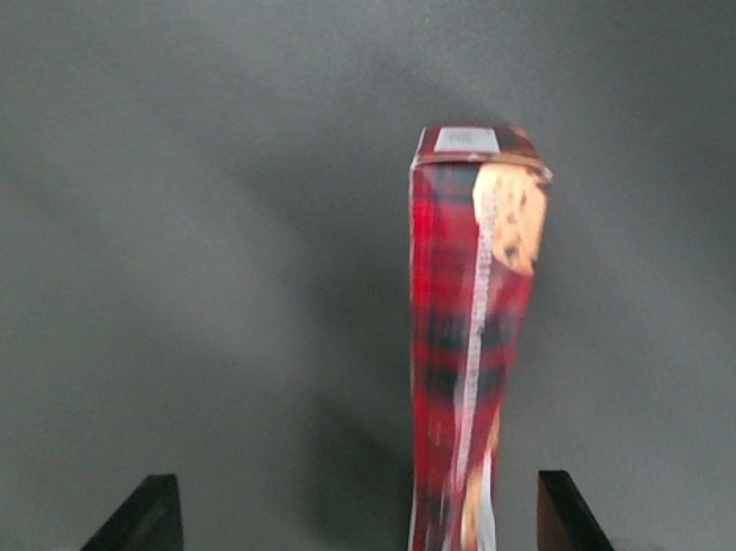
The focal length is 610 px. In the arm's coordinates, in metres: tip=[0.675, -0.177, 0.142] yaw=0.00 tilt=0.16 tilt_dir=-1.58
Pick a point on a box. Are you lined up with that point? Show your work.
Box: pixel (470, 350)
Where the gripper would land: (369, 317)
Gap right in the image ≈ 0.036 m
Gap up in the image ≈ 0.017 m (as if seen from straight overhead; perspective puts the point's pixel below the landing spot)
Image right, in the arm's axes = (cos(yaw), sin(yaw)) = (cos(0.00), sin(0.00)) = (1.000, 0.000)
Image up, in the arm's axes = (-sin(yaw), cos(yaw)) = (0.000, 1.000)
Move = gap right × image right + gap up × image up = 0.036 × (1.000, 0.000) + 0.017 × (0.000, 1.000) = (0.036, 0.017) m
New position = tip + move = (0.675, -0.177) + (0.036, 0.017) = (0.711, -0.160) m
Length of the move = √(0.036² + 0.017²) = 0.040 m
Lined up (within 0.02 m)? 0.040 ≥ 0.02, so no
